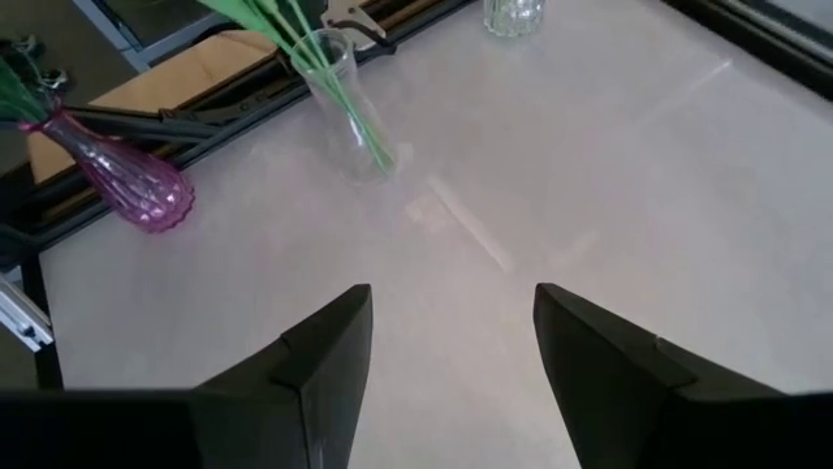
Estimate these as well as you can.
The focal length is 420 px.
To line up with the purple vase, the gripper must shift left.
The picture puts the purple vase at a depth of 391 millimetres.
